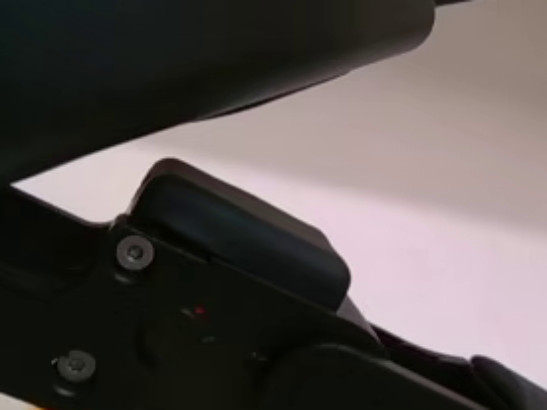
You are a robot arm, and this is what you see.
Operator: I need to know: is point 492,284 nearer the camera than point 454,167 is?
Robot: Yes
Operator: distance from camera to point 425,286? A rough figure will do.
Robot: 47 centimeters, roughly.
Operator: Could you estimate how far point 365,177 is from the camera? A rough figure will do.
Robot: That's 61 centimeters.
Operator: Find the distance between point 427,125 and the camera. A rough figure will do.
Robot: Roughly 60 centimeters from the viewpoint.
